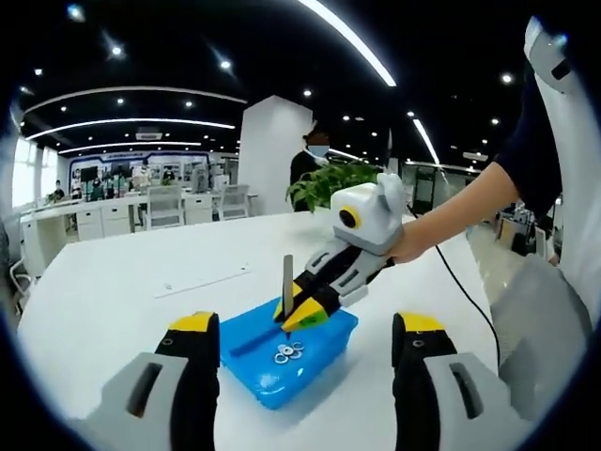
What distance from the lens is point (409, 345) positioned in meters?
0.067

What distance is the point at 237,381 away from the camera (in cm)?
17.4

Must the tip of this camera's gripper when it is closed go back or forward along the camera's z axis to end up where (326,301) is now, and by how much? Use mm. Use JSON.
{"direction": "forward", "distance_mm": 73}

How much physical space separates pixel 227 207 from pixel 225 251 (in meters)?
2.377

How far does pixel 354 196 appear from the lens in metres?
0.195

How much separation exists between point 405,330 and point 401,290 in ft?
1.281

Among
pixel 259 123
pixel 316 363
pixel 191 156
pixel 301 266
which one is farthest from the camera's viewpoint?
pixel 191 156

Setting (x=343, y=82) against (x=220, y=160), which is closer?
(x=343, y=82)

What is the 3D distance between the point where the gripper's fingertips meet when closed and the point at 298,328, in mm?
84

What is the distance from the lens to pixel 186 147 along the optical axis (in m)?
4.920

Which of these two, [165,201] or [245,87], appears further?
[245,87]

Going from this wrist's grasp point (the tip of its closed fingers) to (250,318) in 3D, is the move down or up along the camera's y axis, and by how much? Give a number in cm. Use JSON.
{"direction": "down", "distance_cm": 6.9}

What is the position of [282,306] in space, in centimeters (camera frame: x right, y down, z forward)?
(-2.4, 8.7, 20.0)

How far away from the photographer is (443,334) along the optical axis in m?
0.067

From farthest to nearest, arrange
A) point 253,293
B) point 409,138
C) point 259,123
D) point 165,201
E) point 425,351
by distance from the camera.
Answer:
point 409,138 > point 259,123 > point 165,201 > point 253,293 > point 425,351

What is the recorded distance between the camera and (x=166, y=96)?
107.48 inches

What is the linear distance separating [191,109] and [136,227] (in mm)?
3107

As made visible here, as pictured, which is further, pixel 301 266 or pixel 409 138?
pixel 409 138

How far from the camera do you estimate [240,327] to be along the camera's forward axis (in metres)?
0.233

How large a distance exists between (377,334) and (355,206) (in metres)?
0.224

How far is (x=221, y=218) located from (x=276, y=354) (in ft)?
8.986

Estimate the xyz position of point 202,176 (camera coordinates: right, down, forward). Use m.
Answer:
(-1.768, -0.857, 3.033)

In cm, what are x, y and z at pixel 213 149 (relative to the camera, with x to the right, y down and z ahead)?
(-283.3, -236.4, 539.8)

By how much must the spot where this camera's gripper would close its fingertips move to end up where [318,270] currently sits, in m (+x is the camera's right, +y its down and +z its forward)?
(0.013, -0.007, 0.110)

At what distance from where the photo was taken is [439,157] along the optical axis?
455.5 centimetres

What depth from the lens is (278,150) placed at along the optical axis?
3320 mm
